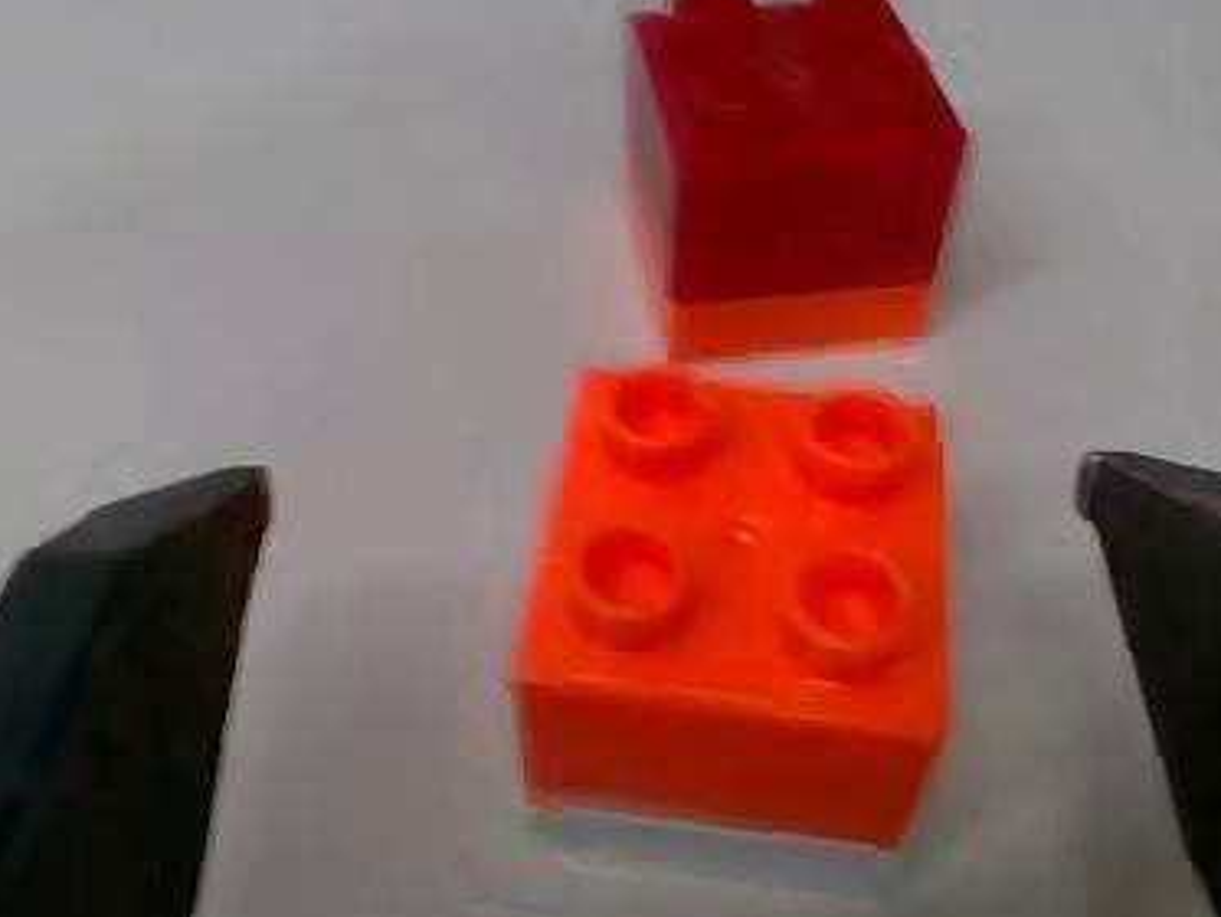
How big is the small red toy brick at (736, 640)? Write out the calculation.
Physical size: about 3.6 cm
Opposite edges: (715, 821), (766, 392)
Apparent size = sqrt((766 - 715)^2 + (821 - 392)^2) = 432 px
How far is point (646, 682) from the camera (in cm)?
9.6
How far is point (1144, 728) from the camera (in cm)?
11.3
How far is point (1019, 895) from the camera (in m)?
0.10
